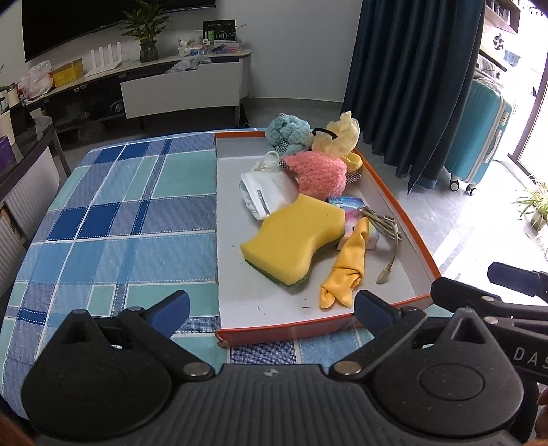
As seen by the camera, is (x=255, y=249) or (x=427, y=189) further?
(x=427, y=189)

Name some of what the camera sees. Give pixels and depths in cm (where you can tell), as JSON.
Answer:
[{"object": "orange-rimmed tray", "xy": [387, 192]}, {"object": "pale-yellow scrunchie", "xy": [341, 136], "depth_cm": 28.3}, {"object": "yellow cloth", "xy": [346, 271], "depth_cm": 22.8}, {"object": "blue checked cloth", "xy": [113, 223], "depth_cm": 28.3}, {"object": "yellow sponge", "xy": [295, 240], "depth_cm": 23.1}]

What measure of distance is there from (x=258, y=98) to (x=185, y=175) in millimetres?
1378

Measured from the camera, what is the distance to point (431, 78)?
72.0 cm

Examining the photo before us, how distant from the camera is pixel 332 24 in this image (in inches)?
44.22

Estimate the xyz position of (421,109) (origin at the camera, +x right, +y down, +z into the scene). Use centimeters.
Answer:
(59.1, -51.4, 82.8)

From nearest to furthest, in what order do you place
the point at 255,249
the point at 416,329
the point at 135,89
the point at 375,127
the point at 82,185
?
1. the point at 416,329
2. the point at 255,249
3. the point at 82,185
4. the point at 135,89
5. the point at 375,127

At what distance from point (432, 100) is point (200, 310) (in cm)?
108.3

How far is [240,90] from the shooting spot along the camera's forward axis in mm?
1039

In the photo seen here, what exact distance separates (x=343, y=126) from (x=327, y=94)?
59.14 inches

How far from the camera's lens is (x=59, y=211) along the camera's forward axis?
291 millimetres

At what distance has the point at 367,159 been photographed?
117.0cm

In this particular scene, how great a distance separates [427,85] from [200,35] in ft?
3.816

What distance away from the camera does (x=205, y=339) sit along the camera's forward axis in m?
0.202

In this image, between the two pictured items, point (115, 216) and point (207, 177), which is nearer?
point (115, 216)

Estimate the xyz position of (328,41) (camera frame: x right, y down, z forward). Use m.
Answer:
(0.324, -1.192, 1.216)

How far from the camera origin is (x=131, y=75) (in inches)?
35.64

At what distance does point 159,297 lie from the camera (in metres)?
0.223
